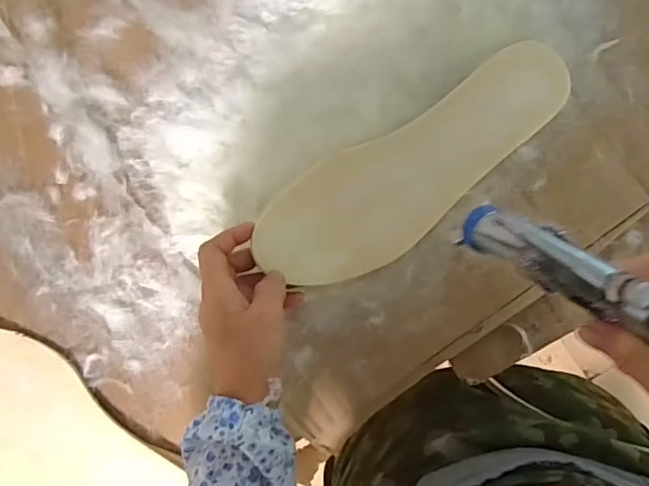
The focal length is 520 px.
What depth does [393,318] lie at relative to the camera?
41.3cm

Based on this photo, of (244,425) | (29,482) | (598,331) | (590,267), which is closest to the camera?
(590,267)

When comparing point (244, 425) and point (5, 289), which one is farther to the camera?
point (5, 289)

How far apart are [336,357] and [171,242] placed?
0.168m

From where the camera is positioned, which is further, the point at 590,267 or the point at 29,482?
the point at 29,482

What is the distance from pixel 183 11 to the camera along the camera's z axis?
1.431ft

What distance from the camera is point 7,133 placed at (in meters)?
0.521

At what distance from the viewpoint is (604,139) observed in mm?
389

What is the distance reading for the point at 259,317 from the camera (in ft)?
1.137

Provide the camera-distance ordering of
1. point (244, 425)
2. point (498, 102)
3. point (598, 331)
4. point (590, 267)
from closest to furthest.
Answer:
point (590, 267)
point (598, 331)
point (244, 425)
point (498, 102)

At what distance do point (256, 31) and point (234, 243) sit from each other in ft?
0.594

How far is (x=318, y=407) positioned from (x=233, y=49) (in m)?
0.305

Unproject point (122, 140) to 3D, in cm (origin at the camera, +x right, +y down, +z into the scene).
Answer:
(-16.6, -8.5, 44.8)

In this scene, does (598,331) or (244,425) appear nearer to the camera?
(598,331)

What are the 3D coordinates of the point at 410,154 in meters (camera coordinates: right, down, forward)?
(0.066, -0.068, 0.398)

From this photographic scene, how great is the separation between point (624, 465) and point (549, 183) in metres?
0.237

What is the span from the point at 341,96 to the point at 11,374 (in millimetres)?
394

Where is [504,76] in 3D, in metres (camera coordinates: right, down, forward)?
(0.132, -0.123, 0.378)

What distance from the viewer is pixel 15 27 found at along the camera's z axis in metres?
0.453

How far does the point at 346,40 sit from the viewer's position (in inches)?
16.65

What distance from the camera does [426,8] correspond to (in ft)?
1.343

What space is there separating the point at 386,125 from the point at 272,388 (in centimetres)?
21.6

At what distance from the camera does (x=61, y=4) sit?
1.460 feet
